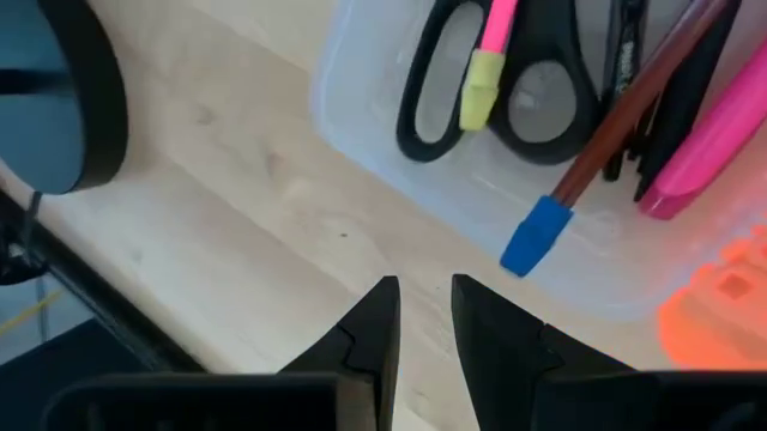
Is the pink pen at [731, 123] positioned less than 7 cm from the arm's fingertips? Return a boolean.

False

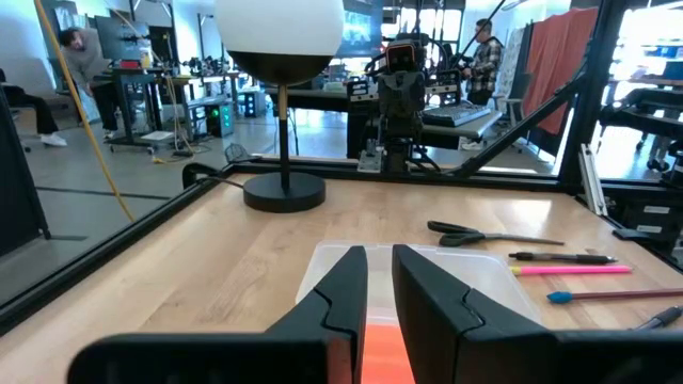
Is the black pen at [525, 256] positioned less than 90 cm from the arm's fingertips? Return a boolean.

True

